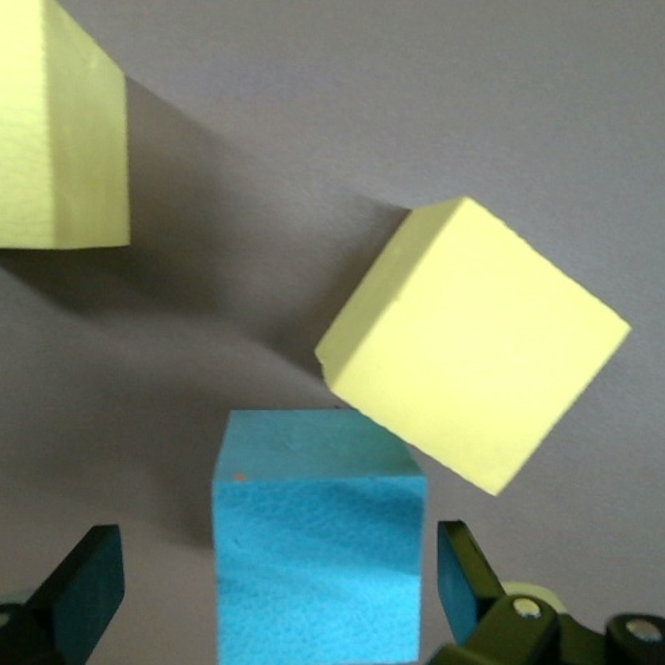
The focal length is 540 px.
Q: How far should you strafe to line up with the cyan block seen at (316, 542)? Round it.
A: Best guess: 0.01 meters right.
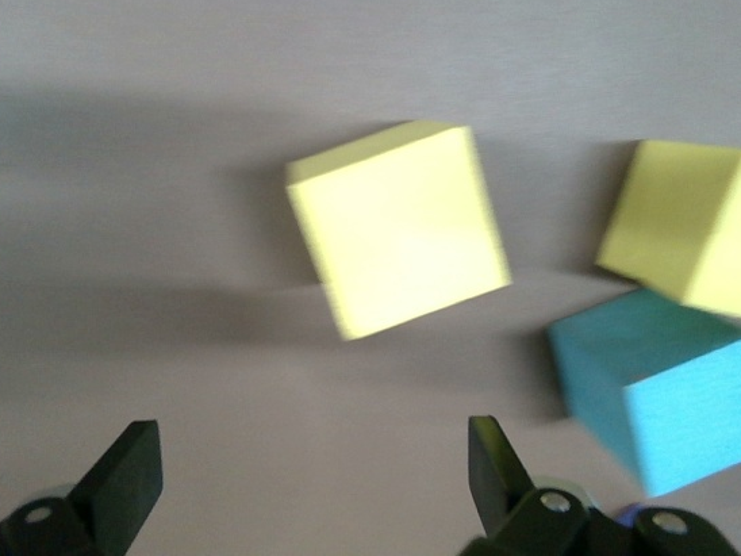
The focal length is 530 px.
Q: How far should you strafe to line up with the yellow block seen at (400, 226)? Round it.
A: Best guess: 0.03 meters right.
